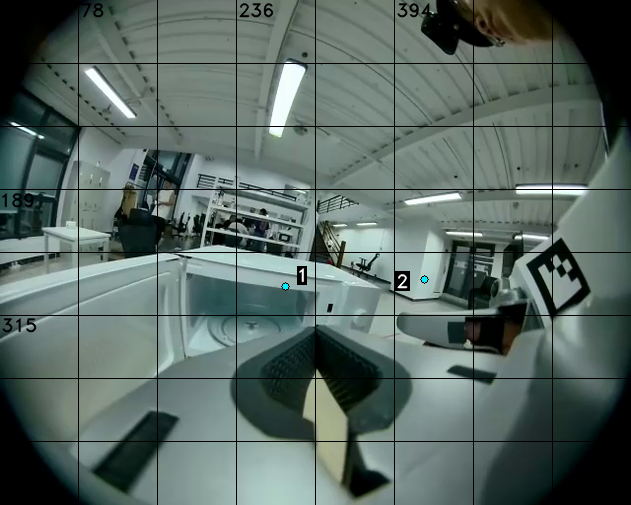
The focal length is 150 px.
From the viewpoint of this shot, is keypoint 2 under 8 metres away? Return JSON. {"estimate": true}
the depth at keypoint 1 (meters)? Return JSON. {"estimate_m": 0.29}
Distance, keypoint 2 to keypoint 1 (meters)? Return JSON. {"estimate_m": 5.09}
